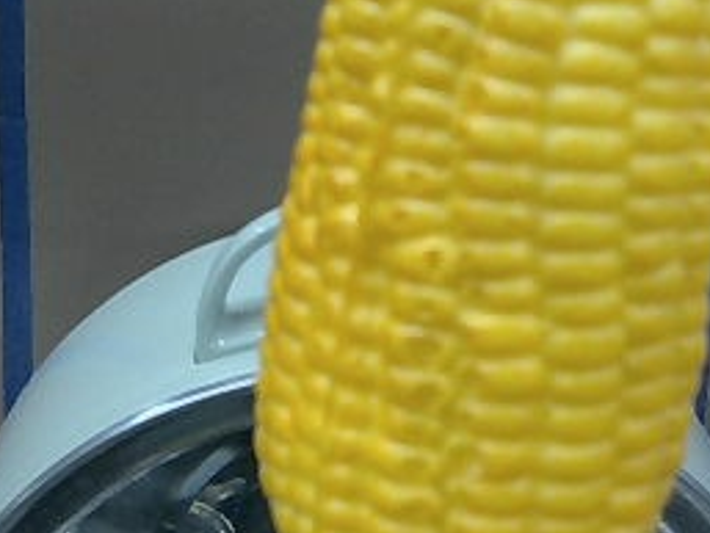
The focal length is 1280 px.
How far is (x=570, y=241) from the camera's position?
0.120 meters

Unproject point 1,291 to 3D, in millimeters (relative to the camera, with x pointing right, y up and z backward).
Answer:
(-121, -8, -440)

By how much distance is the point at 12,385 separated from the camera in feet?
1.479

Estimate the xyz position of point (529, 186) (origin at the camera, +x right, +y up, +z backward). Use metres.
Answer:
(0.016, 0.007, -0.118)

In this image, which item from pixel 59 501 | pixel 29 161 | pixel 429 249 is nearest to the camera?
pixel 429 249

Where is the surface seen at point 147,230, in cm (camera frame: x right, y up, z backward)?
(-7.0, 1.2, -43.5)

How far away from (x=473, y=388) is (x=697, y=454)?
24.7cm

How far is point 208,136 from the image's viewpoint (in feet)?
1.394

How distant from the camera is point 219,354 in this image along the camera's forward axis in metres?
0.318

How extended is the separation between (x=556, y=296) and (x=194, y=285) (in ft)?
0.829

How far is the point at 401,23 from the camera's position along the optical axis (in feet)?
0.388

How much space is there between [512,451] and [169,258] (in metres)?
0.322

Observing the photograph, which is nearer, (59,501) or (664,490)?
(664,490)

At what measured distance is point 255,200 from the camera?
0.433 m

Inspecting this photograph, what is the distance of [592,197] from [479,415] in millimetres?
24

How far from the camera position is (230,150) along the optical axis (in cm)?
42.6

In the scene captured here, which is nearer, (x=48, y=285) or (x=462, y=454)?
(x=462, y=454)

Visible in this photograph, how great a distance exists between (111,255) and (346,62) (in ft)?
1.068

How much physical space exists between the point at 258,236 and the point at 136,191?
0.133m

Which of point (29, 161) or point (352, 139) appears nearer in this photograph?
point (352, 139)

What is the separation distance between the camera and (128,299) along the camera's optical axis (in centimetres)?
38.6

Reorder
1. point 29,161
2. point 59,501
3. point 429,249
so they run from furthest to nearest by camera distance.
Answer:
point 29,161, point 59,501, point 429,249

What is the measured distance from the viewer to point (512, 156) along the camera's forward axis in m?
0.117
